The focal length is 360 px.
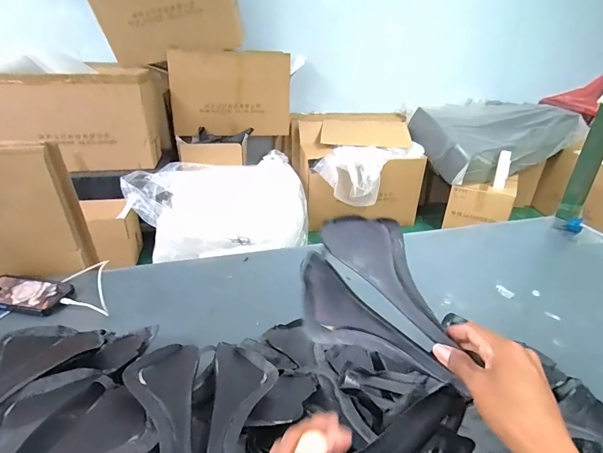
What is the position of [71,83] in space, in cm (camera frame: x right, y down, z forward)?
(-108.9, -67.8, 172.3)

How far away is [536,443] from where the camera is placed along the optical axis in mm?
254

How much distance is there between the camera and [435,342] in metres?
0.353

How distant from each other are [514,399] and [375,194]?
2168 mm

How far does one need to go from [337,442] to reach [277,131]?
2.493m

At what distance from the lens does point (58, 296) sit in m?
0.666

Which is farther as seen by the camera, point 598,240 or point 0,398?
point 598,240

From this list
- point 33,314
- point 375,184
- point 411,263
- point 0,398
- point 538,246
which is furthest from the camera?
point 375,184

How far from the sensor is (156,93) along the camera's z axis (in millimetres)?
2192

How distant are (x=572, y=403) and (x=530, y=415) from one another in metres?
0.315

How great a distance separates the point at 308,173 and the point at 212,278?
5.510ft

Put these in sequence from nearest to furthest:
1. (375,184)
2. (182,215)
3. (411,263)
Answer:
(411,263)
(182,215)
(375,184)

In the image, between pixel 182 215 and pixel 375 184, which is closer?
pixel 182 215

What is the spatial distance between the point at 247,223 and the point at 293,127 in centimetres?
88.9

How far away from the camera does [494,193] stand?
2457 mm

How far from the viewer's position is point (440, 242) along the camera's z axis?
2.972ft

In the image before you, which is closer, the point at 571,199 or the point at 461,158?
the point at 571,199

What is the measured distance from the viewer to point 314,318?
44.3 centimetres

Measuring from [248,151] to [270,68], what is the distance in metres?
0.568

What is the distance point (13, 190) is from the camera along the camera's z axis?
2.130 feet

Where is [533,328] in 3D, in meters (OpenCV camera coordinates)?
(0.430, 0.189, 0.675)

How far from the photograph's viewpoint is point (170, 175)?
205.6 cm

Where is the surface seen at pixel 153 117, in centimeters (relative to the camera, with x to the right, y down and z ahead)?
(-86.9, -64.1, 214.1)
